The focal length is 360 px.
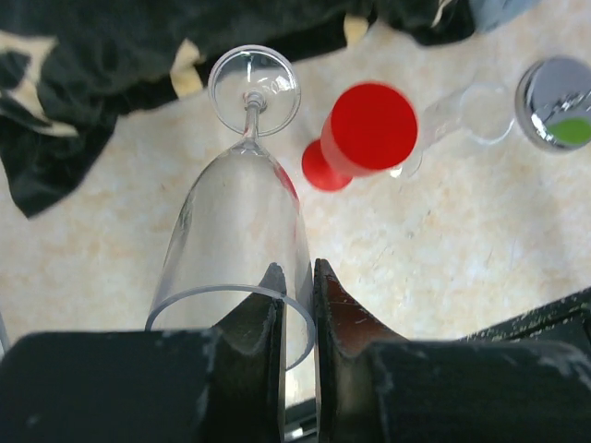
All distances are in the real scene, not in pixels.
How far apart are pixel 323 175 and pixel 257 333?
0.407 meters

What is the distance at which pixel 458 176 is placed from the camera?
0.525m

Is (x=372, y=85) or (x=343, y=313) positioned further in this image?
(x=372, y=85)

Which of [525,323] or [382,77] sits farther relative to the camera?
[525,323]

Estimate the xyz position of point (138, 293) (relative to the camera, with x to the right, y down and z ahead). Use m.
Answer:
(-0.197, 0.088, 0.437)

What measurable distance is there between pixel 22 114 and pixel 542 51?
0.707 meters

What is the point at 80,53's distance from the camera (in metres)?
0.321

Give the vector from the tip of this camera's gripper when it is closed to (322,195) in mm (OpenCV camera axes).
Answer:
(29, -55, 336)

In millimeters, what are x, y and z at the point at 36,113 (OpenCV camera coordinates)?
(-266, -109, 360)

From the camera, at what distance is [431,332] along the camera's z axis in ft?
1.667

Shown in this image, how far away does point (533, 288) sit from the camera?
542mm

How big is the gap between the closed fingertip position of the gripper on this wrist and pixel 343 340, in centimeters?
7.9

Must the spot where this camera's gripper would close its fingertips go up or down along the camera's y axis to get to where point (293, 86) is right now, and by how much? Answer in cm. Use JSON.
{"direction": "up", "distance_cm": 12.3}

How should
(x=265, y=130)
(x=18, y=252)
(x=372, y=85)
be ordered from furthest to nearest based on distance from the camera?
(x=18, y=252) > (x=372, y=85) > (x=265, y=130)

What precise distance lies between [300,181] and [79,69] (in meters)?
0.268

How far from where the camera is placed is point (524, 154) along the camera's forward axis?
548mm

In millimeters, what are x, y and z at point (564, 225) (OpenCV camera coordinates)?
(413, 6, 557)

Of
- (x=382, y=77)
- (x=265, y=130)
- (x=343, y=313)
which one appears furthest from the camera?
(x=382, y=77)

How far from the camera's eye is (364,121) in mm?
326

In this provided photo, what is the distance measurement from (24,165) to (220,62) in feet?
0.962

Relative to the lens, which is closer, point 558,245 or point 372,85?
point 372,85

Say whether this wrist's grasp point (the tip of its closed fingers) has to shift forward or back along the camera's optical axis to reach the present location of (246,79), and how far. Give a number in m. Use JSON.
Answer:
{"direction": "forward", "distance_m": 0.119}

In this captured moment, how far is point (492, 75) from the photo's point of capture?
54.2 cm

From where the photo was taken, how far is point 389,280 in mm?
499

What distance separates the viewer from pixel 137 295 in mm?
437

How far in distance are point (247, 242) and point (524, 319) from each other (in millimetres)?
572

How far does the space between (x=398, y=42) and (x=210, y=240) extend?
0.504m
